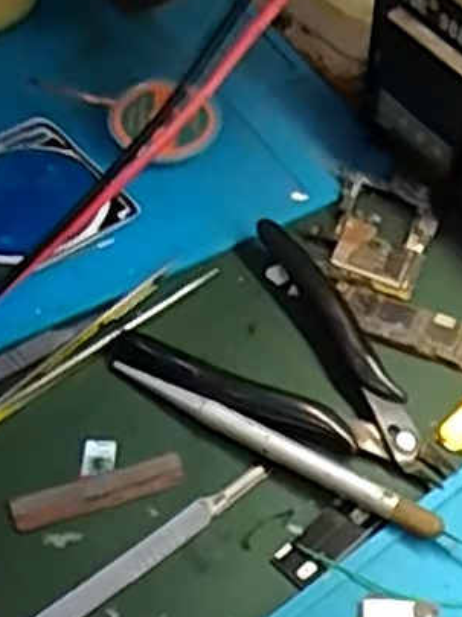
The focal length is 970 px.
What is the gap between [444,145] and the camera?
1.187ft

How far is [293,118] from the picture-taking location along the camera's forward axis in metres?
0.430

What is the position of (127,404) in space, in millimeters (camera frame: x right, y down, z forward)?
(-36, 34, 342)

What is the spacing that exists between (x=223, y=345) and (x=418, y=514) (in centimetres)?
9.6

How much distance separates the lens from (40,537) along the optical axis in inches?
12.16

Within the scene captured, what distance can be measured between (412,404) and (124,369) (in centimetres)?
10.3

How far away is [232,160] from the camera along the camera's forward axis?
0.412 meters

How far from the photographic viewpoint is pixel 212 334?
35.8cm

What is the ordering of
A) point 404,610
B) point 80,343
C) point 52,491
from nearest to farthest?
1. point 404,610
2. point 52,491
3. point 80,343

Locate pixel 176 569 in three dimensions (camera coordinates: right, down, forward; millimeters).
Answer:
(-18, 82, 303)

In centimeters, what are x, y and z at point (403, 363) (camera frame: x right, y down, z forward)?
(6.2, 2.0, 34.6)

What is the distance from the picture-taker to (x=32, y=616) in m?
0.293

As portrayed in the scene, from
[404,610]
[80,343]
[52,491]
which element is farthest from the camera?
[80,343]

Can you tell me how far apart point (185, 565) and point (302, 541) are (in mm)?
38

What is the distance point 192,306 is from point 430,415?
0.323 ft

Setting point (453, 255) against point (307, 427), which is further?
point (453, 255)

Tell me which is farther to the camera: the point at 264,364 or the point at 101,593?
the point at 264,364

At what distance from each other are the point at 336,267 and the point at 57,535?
145 millimetres

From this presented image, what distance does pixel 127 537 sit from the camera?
1.013ft

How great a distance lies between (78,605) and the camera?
29.5 cm

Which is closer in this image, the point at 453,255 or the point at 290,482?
the point at 290,482

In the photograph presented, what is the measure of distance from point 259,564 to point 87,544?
0.056 meters

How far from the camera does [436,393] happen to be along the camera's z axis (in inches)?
13.36
